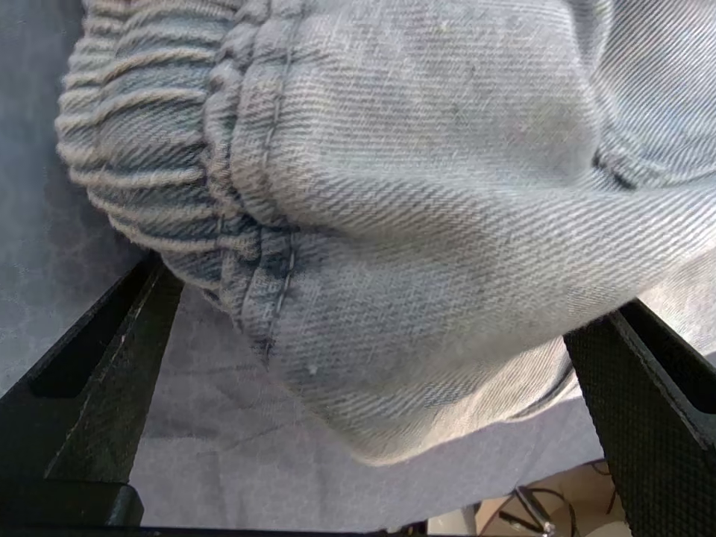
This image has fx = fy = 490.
As for the spot at (670,350) and the spot at (220,507), the farther away is the spot at (220,507).
In this image, the depth of the spot at (228,511) is roughly 6.1 in.
The spot at (401,219) has a depth from the camera of 3.2 in.
The image puts the spot at (43,385) at a depth of 2.9 in.
The spot at (679,428) has a depth from the camera of 3.0 in.
The estimated depth of the spot at (610,365) from the camera is 3.7 in.
From the spot at (228,511) to the spot at (679,428) it is 5.2 in.
